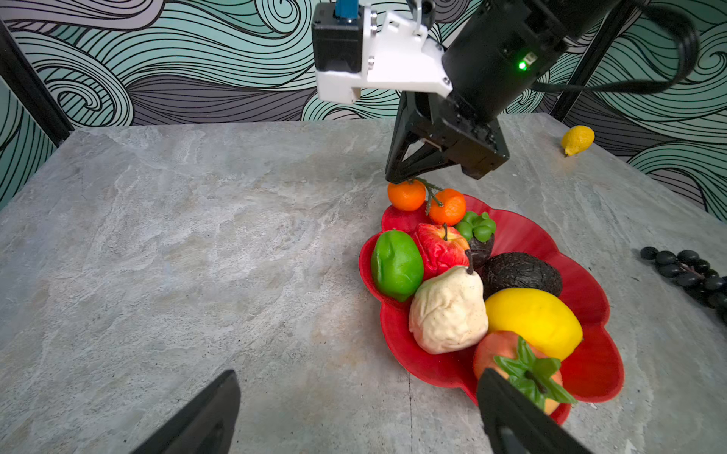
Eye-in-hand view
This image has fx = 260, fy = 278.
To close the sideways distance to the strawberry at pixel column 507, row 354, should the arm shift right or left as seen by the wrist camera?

right

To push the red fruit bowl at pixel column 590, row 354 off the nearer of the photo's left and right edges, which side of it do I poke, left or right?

left

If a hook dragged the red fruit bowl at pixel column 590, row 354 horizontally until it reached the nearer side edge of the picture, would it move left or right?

right

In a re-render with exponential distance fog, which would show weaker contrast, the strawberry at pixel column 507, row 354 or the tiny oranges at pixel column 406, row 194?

the tiny oranges

